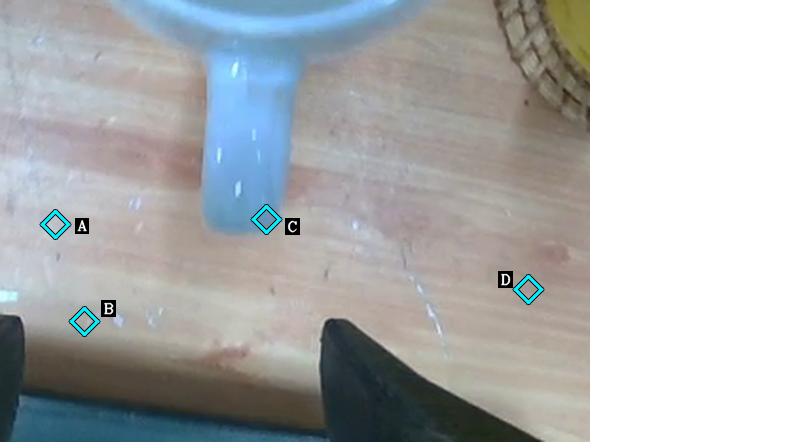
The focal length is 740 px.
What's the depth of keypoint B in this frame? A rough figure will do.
~237 mm
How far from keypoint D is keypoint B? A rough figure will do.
~144 mm
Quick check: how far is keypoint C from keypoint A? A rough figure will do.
~105 mm
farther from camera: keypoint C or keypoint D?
keypoint D
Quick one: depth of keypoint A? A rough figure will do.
~226 mm
